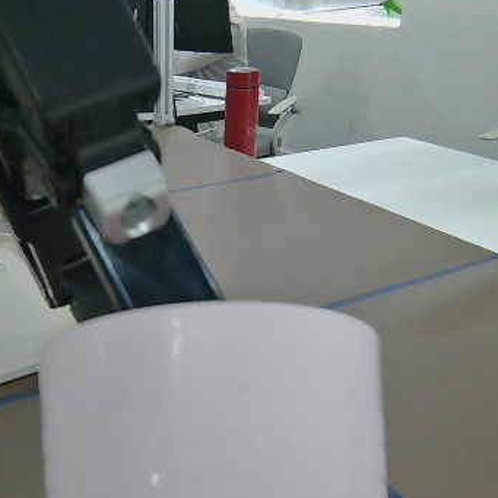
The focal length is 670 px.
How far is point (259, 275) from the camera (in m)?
0.742
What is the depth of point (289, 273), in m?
0.745
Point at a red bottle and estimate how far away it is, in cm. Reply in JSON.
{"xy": [241, 97], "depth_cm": 128.3}
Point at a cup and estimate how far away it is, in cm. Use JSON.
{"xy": [212, 430], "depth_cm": 13.1}
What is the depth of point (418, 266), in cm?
75.7
